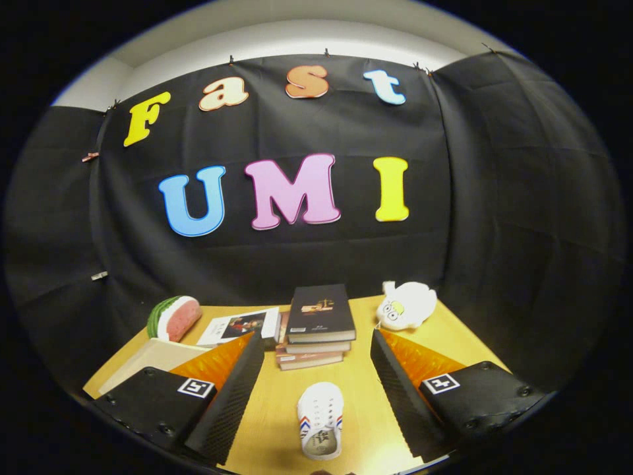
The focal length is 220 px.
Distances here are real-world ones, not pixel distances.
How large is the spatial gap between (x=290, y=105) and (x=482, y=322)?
1578 mm

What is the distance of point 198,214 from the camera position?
2.883 feet

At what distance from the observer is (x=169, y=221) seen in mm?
867

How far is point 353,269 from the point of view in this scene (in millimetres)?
989

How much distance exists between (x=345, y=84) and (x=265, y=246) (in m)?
0.990

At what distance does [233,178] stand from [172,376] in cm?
93.2

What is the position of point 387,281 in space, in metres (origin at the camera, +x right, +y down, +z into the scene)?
(0.355, 0.250, 1.022)

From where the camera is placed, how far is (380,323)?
2.038 ft

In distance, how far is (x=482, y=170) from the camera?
787 mm

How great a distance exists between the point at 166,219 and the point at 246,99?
2.486ft

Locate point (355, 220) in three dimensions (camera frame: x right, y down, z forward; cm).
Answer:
(17.4, -9.0, 94.7)

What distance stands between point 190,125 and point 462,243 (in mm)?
1555

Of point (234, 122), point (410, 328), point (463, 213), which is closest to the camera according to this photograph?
point (410, 328)

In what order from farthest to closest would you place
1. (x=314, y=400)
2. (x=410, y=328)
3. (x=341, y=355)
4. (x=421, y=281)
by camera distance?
(x=421, y=281) → (x=410, y=328) → (x=341, y=355) → (x=314, y=400)

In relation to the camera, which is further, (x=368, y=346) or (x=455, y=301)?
(x=455, y=301)

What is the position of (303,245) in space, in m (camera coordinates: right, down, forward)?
(-0.056, 0.038, 0.946)

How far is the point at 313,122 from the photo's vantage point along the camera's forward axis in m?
0.838

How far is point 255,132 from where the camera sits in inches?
32.65

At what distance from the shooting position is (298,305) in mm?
600

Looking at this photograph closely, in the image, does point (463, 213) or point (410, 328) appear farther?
point (463, 213)

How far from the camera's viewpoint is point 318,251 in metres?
0.957

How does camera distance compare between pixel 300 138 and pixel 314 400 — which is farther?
pixel 300 138

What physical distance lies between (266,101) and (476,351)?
4.331 ft
